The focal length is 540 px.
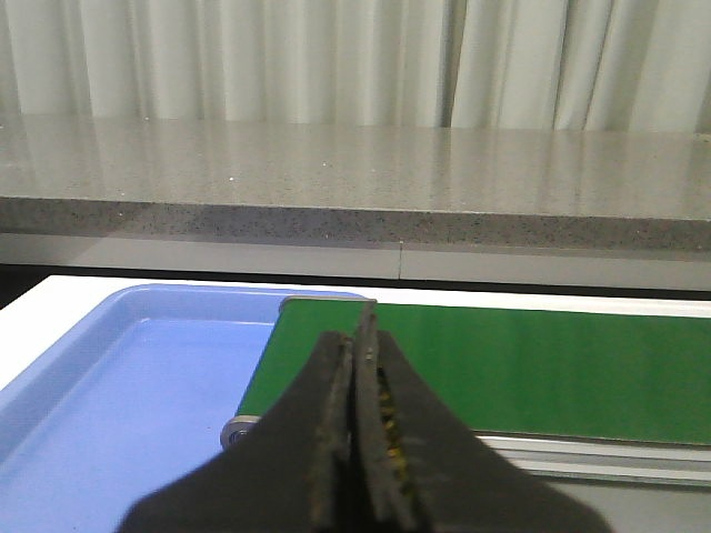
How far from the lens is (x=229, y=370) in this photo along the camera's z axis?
0.467 m

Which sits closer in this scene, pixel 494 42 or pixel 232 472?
pixel 232 472

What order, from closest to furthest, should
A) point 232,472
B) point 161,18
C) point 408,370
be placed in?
point 232,472 < point 408,370 < point 161,18

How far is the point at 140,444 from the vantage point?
0.382 metres

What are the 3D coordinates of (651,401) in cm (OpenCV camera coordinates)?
(17.8, 9.6, 33.2)

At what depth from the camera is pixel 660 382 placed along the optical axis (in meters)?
0.350

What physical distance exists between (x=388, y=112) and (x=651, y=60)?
1.827 feet

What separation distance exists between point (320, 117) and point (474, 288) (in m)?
0.691

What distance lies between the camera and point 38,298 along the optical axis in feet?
1.926

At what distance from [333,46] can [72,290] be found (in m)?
0.786

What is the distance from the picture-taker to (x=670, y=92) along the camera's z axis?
1.156 meters

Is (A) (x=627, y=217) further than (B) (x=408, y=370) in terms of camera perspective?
Yes

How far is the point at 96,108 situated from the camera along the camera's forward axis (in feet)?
3.930

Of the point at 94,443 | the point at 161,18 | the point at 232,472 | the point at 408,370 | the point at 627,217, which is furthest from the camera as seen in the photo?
the point at 161,18

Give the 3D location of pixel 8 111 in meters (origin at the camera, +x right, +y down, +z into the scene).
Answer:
(-0.777, -0.291, 1.225)

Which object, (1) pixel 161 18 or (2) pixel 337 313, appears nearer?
(2) pixel 337 313

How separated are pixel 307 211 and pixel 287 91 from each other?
0.657m

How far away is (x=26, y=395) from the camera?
394 millimetres

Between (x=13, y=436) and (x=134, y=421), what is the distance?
0.077m

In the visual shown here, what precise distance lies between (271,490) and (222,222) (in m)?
0.577

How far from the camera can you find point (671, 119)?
1.170 m

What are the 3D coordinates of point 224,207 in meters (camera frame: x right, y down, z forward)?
(-0.147, -0.039, 0.611)

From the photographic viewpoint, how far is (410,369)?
99 mm
